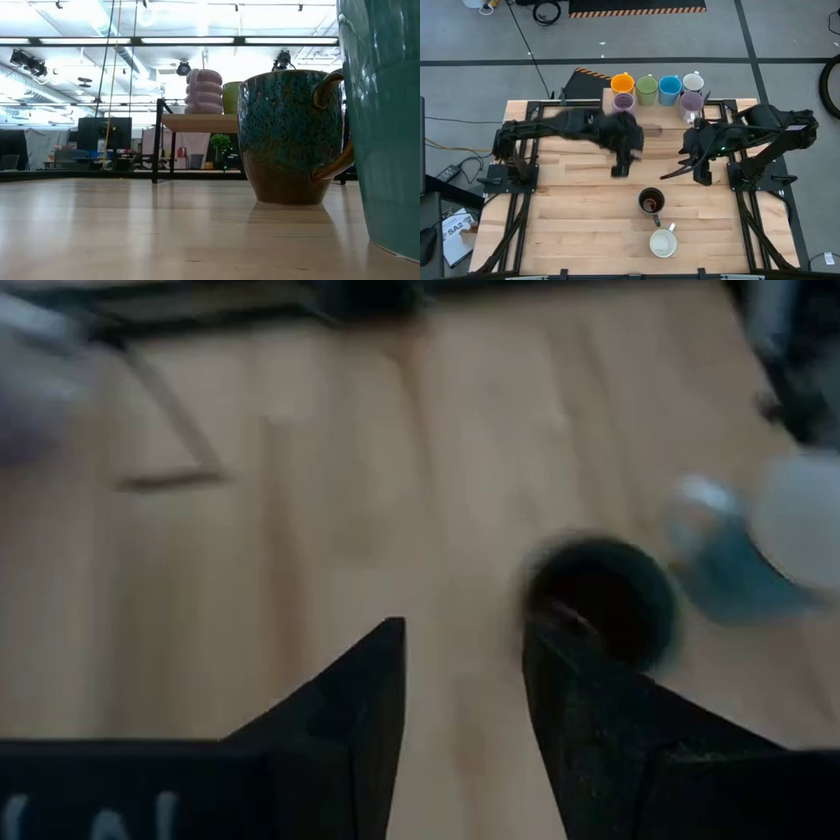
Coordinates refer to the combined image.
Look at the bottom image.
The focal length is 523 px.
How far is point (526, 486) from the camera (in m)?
0.459
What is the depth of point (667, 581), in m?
0.311
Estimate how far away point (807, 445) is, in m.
0.464
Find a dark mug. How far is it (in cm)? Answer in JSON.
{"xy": [601, 595], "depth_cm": 37.0}
